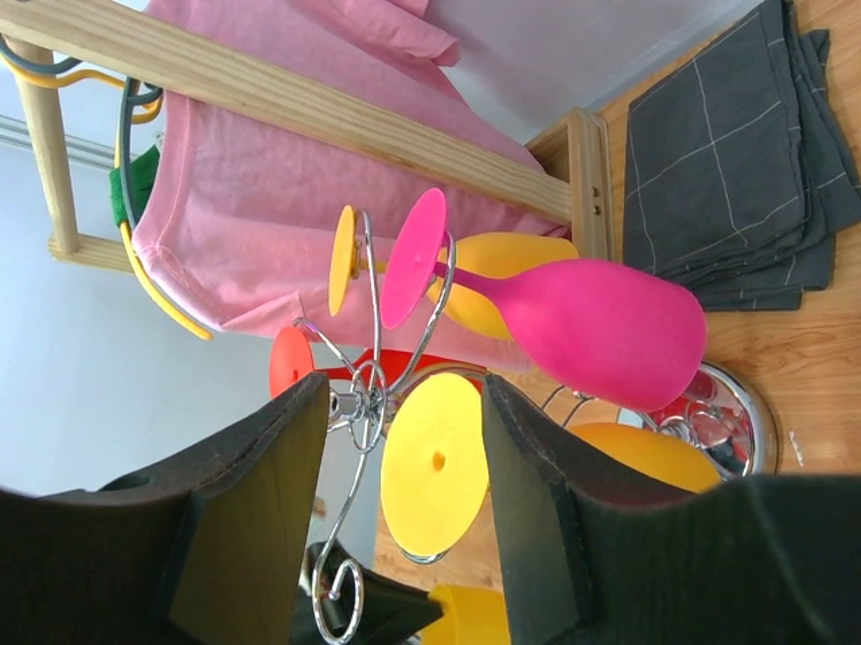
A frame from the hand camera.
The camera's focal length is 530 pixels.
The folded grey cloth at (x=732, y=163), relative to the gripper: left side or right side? right
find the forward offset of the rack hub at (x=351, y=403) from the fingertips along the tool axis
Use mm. about 82 millimeters
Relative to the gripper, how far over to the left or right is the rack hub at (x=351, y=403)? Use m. 0.038 meters to the left
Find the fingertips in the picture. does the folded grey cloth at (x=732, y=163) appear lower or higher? higher
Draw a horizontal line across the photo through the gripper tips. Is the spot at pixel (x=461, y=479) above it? no
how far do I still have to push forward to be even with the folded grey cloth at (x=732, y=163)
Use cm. about 31.7 centimeters
